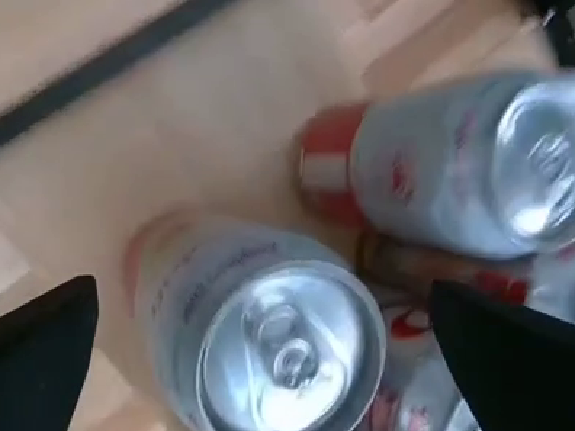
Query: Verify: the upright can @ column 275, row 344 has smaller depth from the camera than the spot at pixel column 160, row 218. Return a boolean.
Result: true
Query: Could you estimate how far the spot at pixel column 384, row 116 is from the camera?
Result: approximately 18.9 centimetres
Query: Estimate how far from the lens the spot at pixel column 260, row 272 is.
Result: approximately 12.0 centimetres
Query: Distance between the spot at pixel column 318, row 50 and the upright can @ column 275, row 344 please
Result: approximately 17.9 centimetres
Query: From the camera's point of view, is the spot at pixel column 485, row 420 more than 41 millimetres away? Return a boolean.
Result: true
